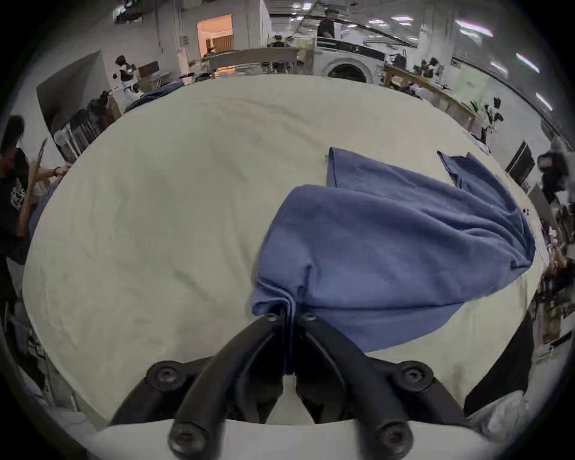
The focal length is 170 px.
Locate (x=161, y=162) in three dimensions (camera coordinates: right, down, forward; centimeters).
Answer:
(-17.4, -9.4, 18.2)

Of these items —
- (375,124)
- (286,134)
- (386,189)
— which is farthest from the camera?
(375,124)

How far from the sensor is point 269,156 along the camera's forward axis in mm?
189

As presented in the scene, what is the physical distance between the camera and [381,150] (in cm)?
22.2

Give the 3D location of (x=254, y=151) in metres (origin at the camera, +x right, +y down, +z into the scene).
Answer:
(-0.041, -0.096, 0.193)

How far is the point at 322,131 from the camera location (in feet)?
0.765

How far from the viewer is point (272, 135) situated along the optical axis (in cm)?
21.7

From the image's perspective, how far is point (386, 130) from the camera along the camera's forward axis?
10.60 inches

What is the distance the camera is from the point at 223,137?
0.695 feet

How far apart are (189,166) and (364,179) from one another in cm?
20.3

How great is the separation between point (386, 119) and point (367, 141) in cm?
18.1

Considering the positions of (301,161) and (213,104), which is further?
(213,104)

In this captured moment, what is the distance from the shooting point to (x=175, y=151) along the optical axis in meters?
0.194

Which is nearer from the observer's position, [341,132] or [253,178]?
[253,178]

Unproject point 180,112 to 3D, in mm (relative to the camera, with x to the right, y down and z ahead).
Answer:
(-261, -286, 294)

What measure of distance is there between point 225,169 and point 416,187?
9.42 inches

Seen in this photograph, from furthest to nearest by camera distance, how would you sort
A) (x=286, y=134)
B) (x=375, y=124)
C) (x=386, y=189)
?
1. (x=375, y=124)
2. (x=286, y=134)
3. (x=386, y=189)

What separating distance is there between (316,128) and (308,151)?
0.075 meters

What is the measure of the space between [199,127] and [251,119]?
91 mm

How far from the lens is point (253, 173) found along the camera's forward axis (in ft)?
0.565

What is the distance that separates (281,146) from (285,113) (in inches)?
5.04

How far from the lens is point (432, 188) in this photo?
0.168 meters

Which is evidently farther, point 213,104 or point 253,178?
point 213,104
